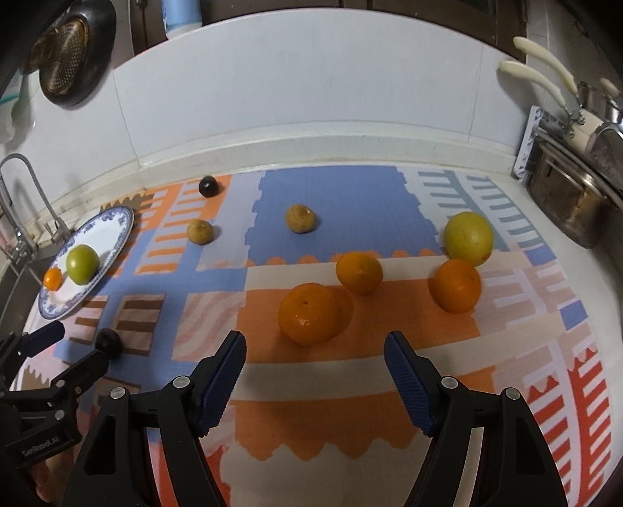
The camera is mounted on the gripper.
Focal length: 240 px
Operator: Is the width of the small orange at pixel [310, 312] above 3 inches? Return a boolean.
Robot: false
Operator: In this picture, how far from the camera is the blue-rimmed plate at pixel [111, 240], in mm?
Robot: 240 millimetres
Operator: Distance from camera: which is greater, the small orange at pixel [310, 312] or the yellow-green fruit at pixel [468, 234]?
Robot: the yellow-green fruit
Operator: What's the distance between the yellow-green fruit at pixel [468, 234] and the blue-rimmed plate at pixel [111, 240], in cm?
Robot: 41.4 centimetres
